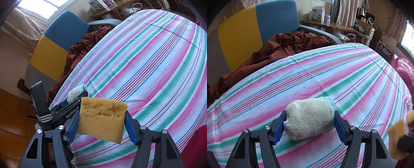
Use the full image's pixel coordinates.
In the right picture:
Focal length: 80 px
From where the camera sits, does the wooden desk at (330, 25) lie nearer than point (312, 156)? (yes/no)
Answer:
No.
How much distance separates the camera from the crumpled rust-red cloth at (284, 48)? (Unit: cm)
Answer:
I'd estimate 32.8 cm.
Would you say the rolled cream knitted sock at (309, 119) lies more than 5 cm from where the camera is? (yes/no)
Answer:
Yes.
Report the depth value at point (243, 71). (Unit: cm)
Answer:
Depth: 18.4 cm.
I'd like the distance from the camera to the striped bedspread at (323, 72). (Unit: cm)
Answer:
20.0 cm or so.
Length of the straight line joining the rolled cream knitted sock at (309, 119) and the striped bedspread at (323, 72)? (Unit: cm)
Answer:
Roughly 13.9 cm.
Taking depth into account, what's the distance between the wooden desk at (330, 25) and point (284, 108)? (Unit: cm)
Answer:
Best guess: 83.6 cm.
Is point (311, 30) located more distant from the camera compared to point (284, 108)? (yes/no)
Answer:
Yes.
